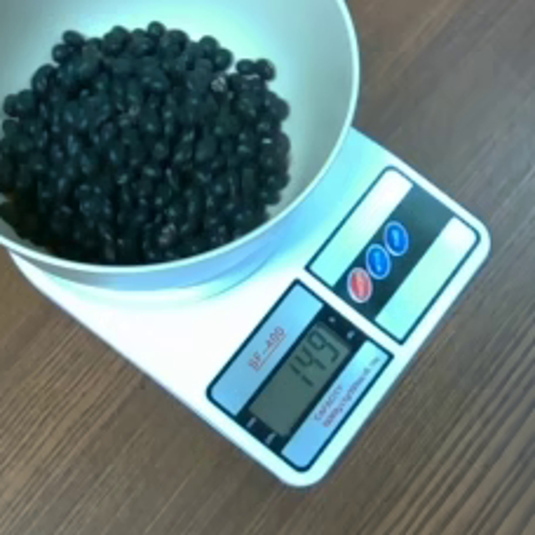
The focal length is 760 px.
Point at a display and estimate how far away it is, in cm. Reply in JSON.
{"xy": [315, 362], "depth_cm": 33.4}
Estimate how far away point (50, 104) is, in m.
0.336
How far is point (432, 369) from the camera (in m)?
0.352
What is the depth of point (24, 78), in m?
0.341
